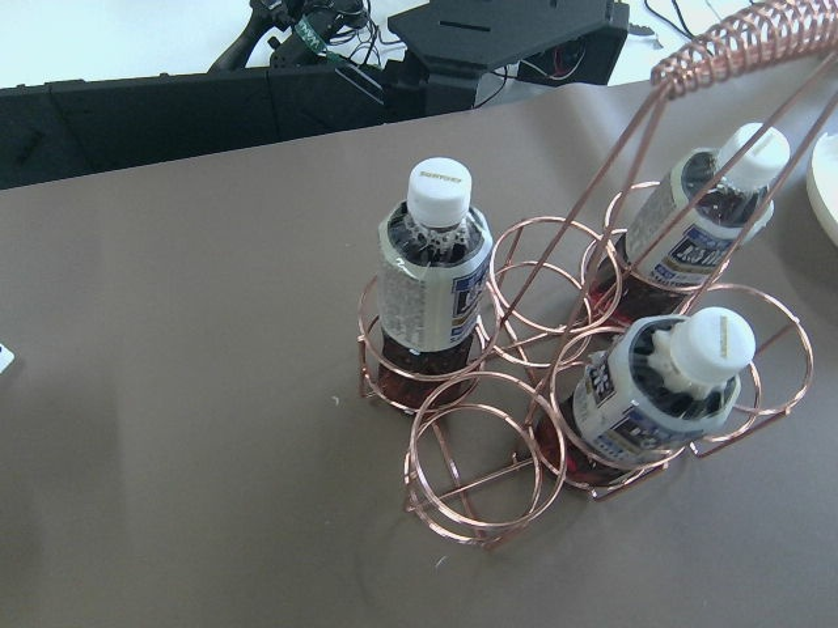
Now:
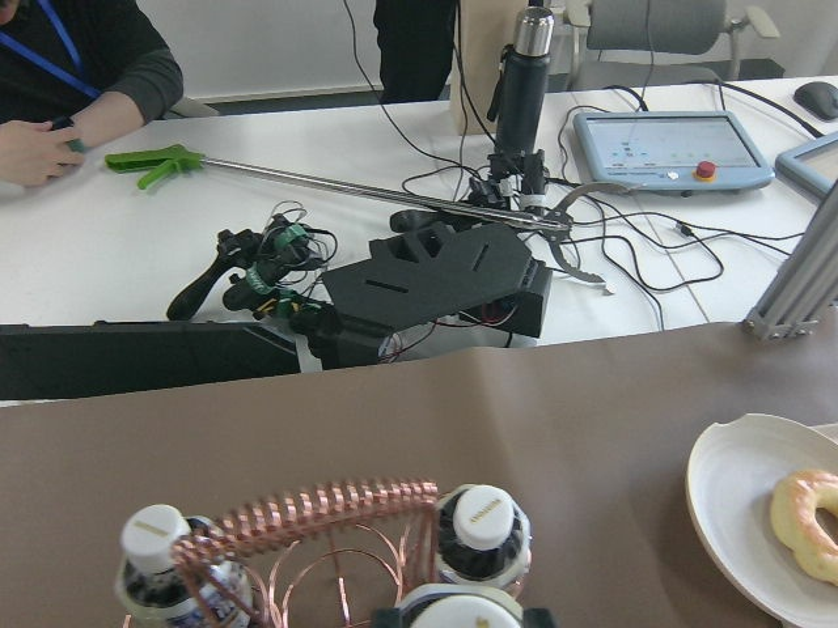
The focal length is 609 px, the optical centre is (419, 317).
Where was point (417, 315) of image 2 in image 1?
[506, 53]
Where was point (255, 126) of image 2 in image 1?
out of view
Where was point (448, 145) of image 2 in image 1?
out of view
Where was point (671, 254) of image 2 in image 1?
out of view
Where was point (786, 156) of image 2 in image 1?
out of view
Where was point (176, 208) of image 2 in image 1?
out of view
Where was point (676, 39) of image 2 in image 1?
out of view
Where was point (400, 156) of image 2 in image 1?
out of view
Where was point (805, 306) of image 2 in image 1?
out of view
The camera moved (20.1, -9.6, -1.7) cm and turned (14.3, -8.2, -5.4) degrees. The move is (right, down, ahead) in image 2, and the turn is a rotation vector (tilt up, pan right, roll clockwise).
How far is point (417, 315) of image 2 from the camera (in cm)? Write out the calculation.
In image 1: (506, 53)
Lens distortion: small
Corrected for the turn = (506, 53) rotated by (-14.3, 8.2, 5.4) degrees = (605, 226)
Parallax in x = 605 - 417 = 188 px
Pixels from centre = 605 - 419 = 186 px
Depth = (focal length * move right - pixels from centre * move ahead) / parallax = (609 * 20.1 - 186 * (-1.7)) / 188 = (12240.9 - (-316.2)) / 188 = 12557.1 / 188 = 66.8 cm
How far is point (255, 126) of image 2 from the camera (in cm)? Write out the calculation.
In image 1: out of view, so can't triangulate
Depth by eye ~ 113.5 cm
